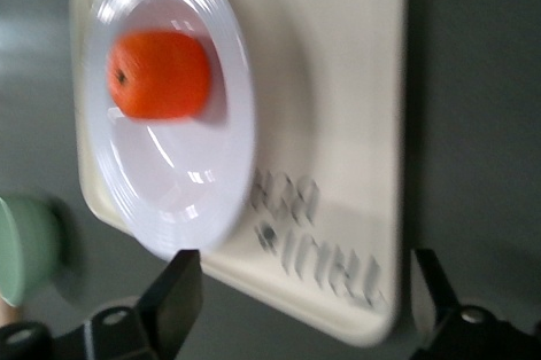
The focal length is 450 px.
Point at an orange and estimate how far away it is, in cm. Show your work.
Position in the image: (157, 73)
Opposite edges: (107, 74), (210, 74)
Size in pixels = 210 − 107 = 103 px
Actual size ≈ 6.7 cm
Depth = focal length × actual size ÷ size in pixels = 450 × 6.7 ÷ 103 = 29.3 cm
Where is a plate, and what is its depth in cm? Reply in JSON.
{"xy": [176, 175], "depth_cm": 36.8}
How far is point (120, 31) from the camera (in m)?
0.38
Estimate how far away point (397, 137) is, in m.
0.23
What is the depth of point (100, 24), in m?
0.39
